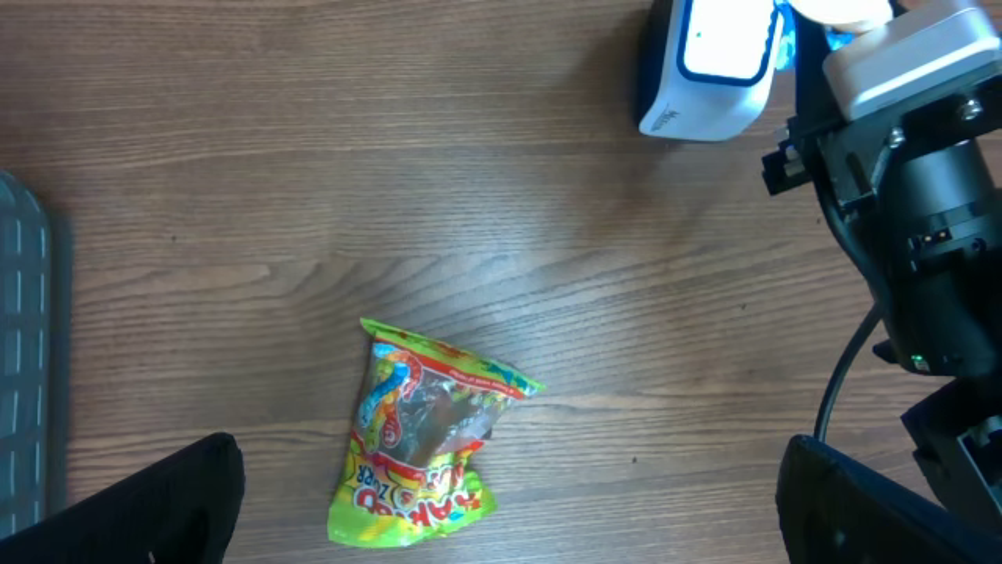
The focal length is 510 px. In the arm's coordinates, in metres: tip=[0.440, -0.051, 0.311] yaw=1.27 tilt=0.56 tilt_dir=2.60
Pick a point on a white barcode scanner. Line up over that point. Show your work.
White barcode scanner: at (711, 38)
Going straight down, the gripper lands at: (444, 359)
Gap right in the picture ~ 0.191 m
Gap up in the picture ~ 0.239 m
Picture right, in the arm's axes = (cos(yaw), sin(yaw)) = (cos(1.27), sin(1.27)) = (0.296, 0.955)
Picture up, in the arm's axes = (-sin(yaw), cos(yaw)) = (-0.955, 0.296)
Move = gap right * picture right + gap up * picture up = 0.191 * (0.296, 0.955) + 0.239 * (-0.955, 0.296) = (-0.172, 0.253) m
New position = tip + move = (0.440, -0.051) + (-0.172, 0.253) = (0.268, 0.202) m
Distance to move = sqrt((-0.172)**2 + 0.253**2) = 0.306 m
Lined up already (within 0.02 m)? 0.306 >= 0.02, so no
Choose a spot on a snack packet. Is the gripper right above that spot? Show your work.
Snack packet: at (412, 495)
Going straight down, the gripper lands at: (444, 359)
Gap right in the picture ~ -0.023 m
Gap up in the picture ~ -0.099 m
Picture right, in the arm's axes = (cos(yaw), sin(yaw)) = (cos(1.27), sin(1.27)) = (0.296, 0.955)
Picture up, in the arm's axes = (-sin(yaw), cos(yaw)) = (-0.955, 0.296)
Move = gap right * picture right + gap up * picture up = -0.023 * (0.296, 0.955) + (-0.099) * (-0.955, 0.296) = (0.088, -0.051) m
New position = tip + move = (0.440, -0.051) + (0.088, -0.051) = (0.528, -0.102) m
Distance to move = sqrt(0.088**2 + (-0.051)**2) = 0.102 m
Lined up (within 0.02 m)? 0.102 >= 0.02, so no
